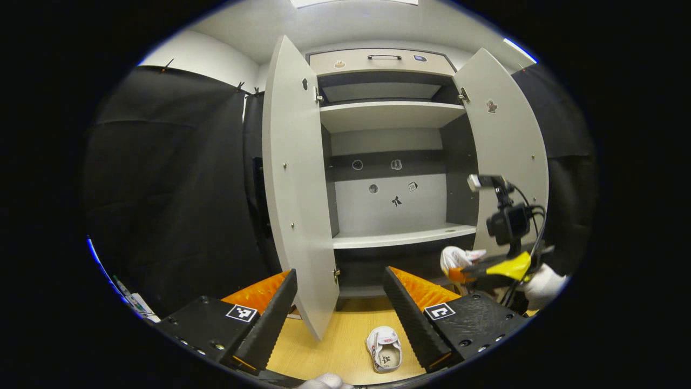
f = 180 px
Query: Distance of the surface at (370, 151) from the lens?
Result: Depth: 68.1 cm.
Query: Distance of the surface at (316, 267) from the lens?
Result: Depth: 31.9 cm.
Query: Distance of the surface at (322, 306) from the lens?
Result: Depth: 30.7 cm.
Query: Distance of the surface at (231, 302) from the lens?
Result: Depth: 7.2 cm.
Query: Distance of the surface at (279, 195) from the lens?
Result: Depth: 21.6 cm.
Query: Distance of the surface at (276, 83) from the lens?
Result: Depth: 19.0 cm.
